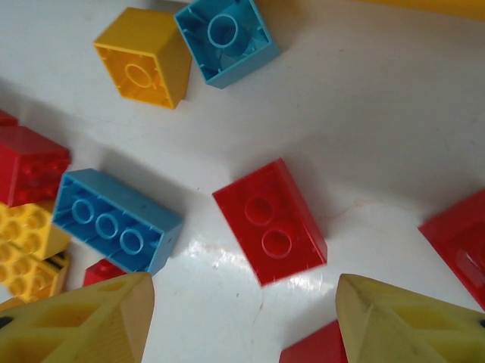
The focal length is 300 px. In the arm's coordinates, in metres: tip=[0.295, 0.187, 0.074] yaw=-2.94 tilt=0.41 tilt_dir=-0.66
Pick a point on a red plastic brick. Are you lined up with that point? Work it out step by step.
Red plastic brick: pixel (263, 207)
Going straight down, the gripper lands at: (267, 246)
Offset right in the image ≈ -0.003 m
Offset up in the image ≈ 0.017 m
Image right, in the arm's axes = (cos(yaw), sin(yaw)) = (cos(-2.94), sin(-2.94)) = (-0.980, -0.200)
Image up, in the arm's axes = (-sin(yaw), cos(yaw)) = (0.200, -0.980)
Move = offset right × image right + offset up × image up = -0.003 × (-0.980, -0.200) + 0.017 × (0.200, -0.980) = (0.006, -0.016) m
New position = tip + move = (0.295, 0.187) + (0.006, -0.016) = (0.301, 0.171) m
Length of the move = √(0.006² + (-0.016)²) = 0.017 m
Lined up (within 0.02 m)? 0.017 < 0.02, so yes
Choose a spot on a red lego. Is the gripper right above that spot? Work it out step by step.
Red lego: pixel (455, 232)
Going straight down, the gripper lands at: (267, 246)
Offset right in the image ≈ 0.069 m
Offset up in the image ≈ 0.013 m
Image right, in the arm's axes = (cos(yaw), sin(yaw)) = (cos(-2.94), sin(-2.94)) = (-0.980, -0.200)
Image up, in the arm's axes = (-sin(yaw), cos(yaw)) = (0.200, -0.980)
Move = offset right × image right + offset up × image up = 0.069 × (-0.980, -0.200) + 0.013 × (0.200, -0.980) = (-0.065, -0.027) m
New position = tip + move = (0.295, 0.187) + (-0.065, -0.027) = (0.230, 0.160) m
Length of the move = √((-0.065)² + (-0.027)²) = 0.070 m
Lined up (within 0.02 m)? 0.070 ≥ 0.02, so no
